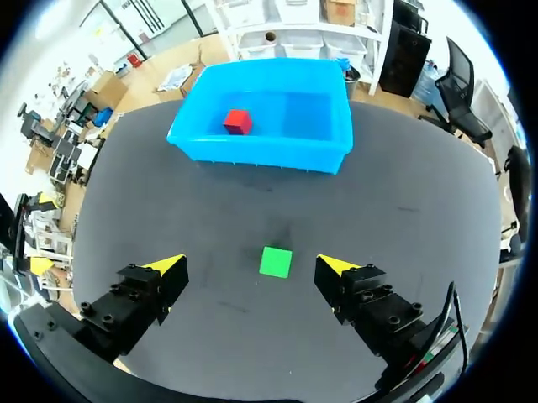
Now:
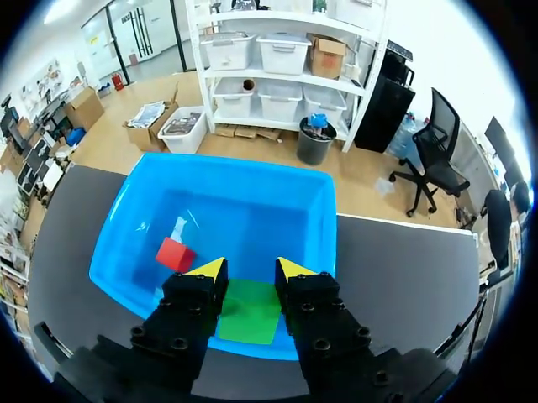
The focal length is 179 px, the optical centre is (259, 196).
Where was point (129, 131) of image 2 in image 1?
[161, 95]
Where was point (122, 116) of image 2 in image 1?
[148, 87]
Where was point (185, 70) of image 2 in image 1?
[202, 35]
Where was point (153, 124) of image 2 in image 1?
[184, 84]
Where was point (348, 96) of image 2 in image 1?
[368, 43]
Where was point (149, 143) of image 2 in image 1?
hidden
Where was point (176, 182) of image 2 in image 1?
[231, 85]
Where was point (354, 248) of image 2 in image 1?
[367, 120]
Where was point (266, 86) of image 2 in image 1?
[287, 38]
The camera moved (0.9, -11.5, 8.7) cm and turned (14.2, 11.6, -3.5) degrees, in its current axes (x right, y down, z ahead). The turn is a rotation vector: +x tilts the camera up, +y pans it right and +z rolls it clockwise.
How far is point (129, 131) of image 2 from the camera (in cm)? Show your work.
Same point in image 1: (161, 95)
Lens distortion: too large to triangulate
Depth by eye ≈ 111.1 cm
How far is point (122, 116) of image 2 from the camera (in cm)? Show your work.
Same point in image 1: (148, 87)
Lens distortion: too large to triangulate
Depth by eye ≈ 162.6 cm
